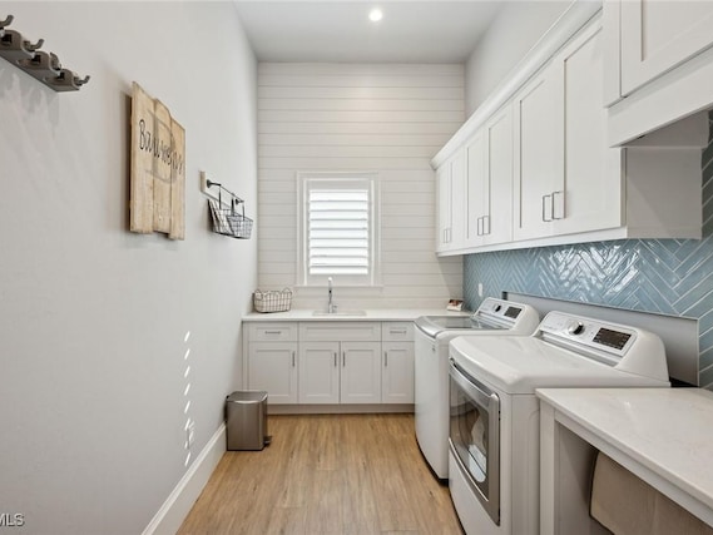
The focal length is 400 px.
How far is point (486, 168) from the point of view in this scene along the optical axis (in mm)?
2733

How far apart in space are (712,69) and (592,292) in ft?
4.15

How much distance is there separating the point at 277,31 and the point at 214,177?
173cm

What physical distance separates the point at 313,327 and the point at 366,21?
2.65m

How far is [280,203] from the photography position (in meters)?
4.07

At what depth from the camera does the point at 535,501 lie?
4.84ft

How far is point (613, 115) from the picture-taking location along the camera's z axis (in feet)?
4.50

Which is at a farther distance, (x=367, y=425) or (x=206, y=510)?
(x=367, y=425)

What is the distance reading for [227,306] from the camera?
115 inches

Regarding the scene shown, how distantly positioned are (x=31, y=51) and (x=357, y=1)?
2840 mm

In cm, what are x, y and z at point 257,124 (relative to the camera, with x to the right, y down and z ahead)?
(-101, -145, 401)

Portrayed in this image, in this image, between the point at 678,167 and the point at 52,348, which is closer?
the point at 52,348

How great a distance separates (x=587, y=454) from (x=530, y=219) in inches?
45.5

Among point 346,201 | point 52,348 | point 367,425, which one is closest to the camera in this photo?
point 52,348

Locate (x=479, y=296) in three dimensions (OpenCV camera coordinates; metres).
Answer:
(1.10, 0.26, 3.67)

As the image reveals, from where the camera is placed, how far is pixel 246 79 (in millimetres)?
3518

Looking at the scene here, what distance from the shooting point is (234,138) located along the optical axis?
10.3ft

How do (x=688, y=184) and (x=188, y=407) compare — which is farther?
(x=188, y=407)

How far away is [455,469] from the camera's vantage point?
7.03ft

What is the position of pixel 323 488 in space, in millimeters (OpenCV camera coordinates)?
(-199, 1322, 2394)

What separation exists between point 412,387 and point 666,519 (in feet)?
8.39

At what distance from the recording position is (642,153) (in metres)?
1.45

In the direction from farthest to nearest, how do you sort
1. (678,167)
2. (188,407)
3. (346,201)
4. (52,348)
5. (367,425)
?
(346,201), (367,425), (188,407), (678,167), (52,348)
